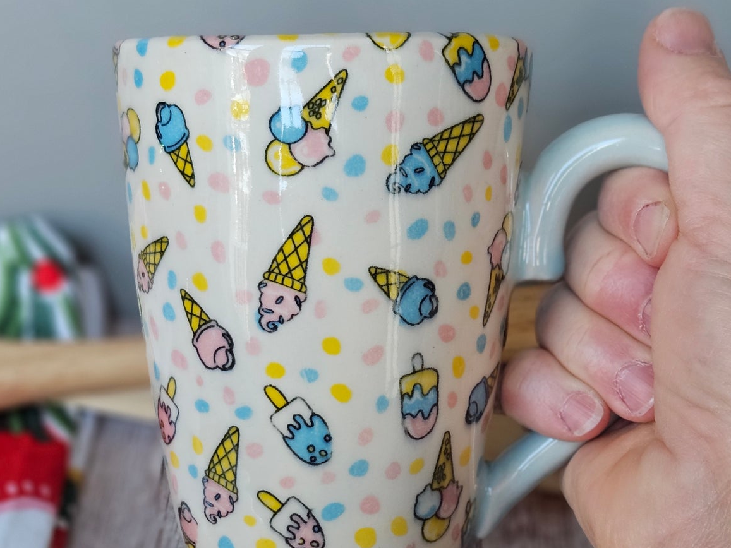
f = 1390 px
i need the depth for the ceramic mug
Close to 268 mm.
Work out how far the light blue mug handle is from the camera's viewpoint.
It's 304 mm away.
Work out how far the surface at (404, 110) is from the ceramic mug at (342, 311).
Close to 40 mm.
What's the straight distance from the surface at (483, 72) over to the light blue mug handle at (550, 266)?
Roughly 54 mm.
Between the surface at (294, 517) and the surface at (294, 473), how far is it?
Around 10 mm.
What's the depth to the surface at (404, 110)?
Roughly 260 mm.
